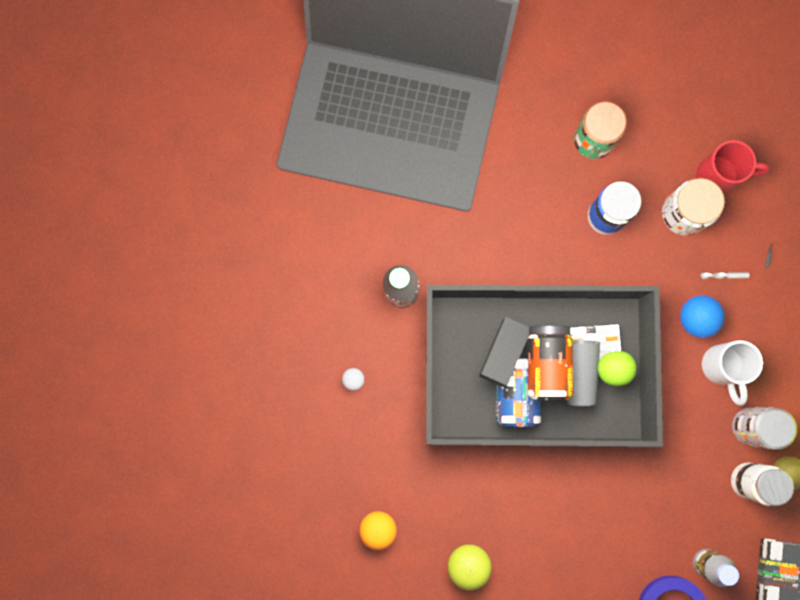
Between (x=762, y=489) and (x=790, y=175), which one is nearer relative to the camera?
(x=762, y=489)

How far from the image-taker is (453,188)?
5.505 ft

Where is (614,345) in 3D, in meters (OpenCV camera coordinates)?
(0.370, 0.078, 1.621)

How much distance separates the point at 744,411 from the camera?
5.259 ft

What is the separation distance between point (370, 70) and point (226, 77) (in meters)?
0.265

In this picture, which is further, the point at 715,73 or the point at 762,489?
the point at 715,73

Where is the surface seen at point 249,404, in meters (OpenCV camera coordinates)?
(-0.265, 0.184, 1.657)

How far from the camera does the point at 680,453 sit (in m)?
1.627

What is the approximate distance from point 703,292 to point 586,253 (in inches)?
8.48

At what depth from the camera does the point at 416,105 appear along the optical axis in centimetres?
169.6

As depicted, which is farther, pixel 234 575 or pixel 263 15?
pixel 263 15

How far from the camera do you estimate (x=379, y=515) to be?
5.202 feet

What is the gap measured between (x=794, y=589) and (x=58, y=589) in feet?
4.102

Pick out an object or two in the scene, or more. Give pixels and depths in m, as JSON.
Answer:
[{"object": "can", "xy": [764, 427], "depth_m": 1.509}]

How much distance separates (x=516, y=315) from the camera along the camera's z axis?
1.659 meters

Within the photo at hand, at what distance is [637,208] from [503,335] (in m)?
0.303

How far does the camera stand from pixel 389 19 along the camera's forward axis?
5.262 feet

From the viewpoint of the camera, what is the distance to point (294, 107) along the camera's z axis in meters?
1.702
